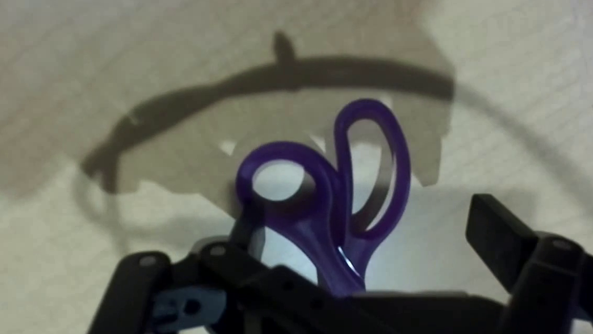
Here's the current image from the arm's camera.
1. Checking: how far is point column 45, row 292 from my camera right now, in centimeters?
15.9 cm.
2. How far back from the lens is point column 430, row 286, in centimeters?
20.2 cm.
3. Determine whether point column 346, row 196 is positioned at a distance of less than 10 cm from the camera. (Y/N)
N.
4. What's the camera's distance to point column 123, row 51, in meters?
0.141 m.
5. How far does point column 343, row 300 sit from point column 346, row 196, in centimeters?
8.5 cm.
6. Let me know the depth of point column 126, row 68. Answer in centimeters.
14.3 cm.
